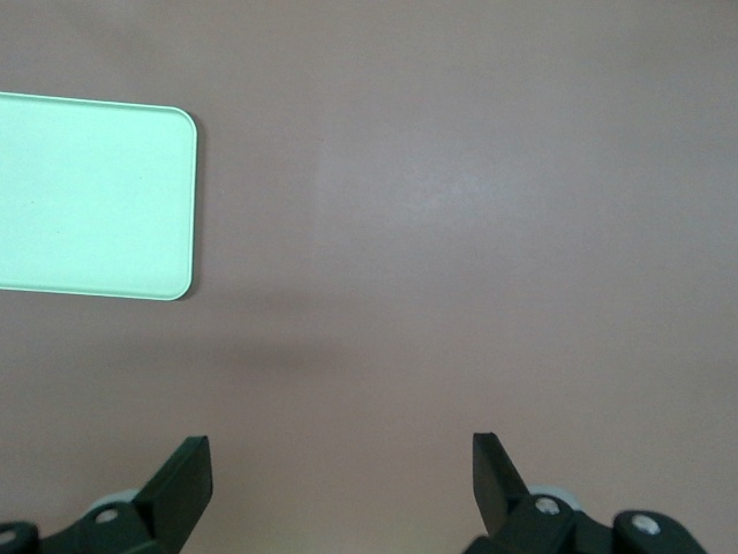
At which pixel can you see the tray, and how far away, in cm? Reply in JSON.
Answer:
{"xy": [92, 196], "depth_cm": 61.5}

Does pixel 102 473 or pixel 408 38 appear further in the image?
pixel 102 473

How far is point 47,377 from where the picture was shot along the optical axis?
0.640m

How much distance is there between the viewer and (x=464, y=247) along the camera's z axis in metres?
0.637

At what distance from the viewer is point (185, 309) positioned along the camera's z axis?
2.086ft

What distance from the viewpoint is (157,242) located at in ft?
2.045

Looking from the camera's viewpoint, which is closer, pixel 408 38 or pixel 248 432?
pixel 408 38

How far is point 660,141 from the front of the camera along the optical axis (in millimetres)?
628

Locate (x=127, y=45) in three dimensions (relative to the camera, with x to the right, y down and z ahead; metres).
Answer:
(-0.331, -0.316, 0.598)

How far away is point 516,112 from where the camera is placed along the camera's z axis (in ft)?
2.033

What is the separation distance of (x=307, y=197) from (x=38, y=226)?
37.6cm

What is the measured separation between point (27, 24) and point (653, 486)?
43.84 inches

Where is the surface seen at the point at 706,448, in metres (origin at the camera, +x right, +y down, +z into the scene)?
(0.511, 0.259, 0.676)

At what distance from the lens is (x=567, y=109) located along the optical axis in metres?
0.621

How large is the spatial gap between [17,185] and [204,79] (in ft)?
0.973

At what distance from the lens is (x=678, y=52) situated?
616 millimetres

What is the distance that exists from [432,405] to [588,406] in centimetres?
23.5
